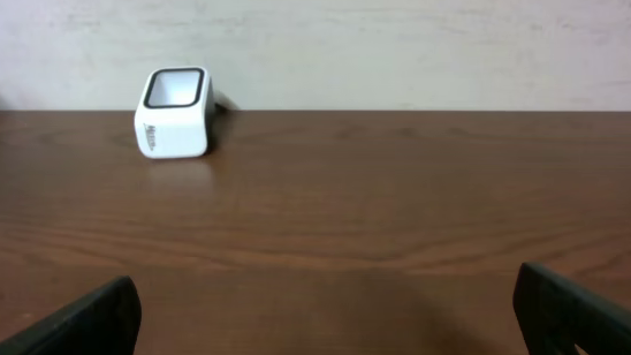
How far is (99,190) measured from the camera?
0.43 metres

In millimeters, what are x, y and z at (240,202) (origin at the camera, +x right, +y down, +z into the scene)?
(-82, 27, 407)

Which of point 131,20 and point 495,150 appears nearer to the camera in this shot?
point 495,150

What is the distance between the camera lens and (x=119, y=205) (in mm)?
405

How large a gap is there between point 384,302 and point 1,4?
693 millimetres

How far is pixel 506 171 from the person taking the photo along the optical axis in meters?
0.45

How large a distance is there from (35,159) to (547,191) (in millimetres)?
636

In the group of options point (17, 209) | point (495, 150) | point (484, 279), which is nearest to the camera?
point (484, 279)

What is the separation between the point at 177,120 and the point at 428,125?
0.35m

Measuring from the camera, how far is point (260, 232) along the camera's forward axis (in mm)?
364

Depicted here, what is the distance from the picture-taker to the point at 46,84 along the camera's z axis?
621 mm

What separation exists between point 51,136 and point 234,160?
297 mm

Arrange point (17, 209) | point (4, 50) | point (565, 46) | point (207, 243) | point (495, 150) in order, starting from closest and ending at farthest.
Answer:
point (207, 243) < point (17, 209) < point (495, 150) < point (565, 46) < point (4, 50)

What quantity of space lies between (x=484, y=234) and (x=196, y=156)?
35.4 centimetres

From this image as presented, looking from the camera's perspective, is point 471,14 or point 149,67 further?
point 149,67

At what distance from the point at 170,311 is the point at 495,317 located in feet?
0.81

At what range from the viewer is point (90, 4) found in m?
0.55

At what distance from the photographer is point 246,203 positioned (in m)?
0.40

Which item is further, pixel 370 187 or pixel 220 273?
pixel 370 187

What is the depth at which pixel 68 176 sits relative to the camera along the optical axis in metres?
0.46

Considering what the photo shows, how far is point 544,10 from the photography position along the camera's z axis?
51.2cm

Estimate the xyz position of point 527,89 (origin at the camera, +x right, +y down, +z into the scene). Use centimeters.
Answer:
(33.2, -13.8, 57.4)

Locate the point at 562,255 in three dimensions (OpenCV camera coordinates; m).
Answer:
(0.221, 0.070, 0.332)
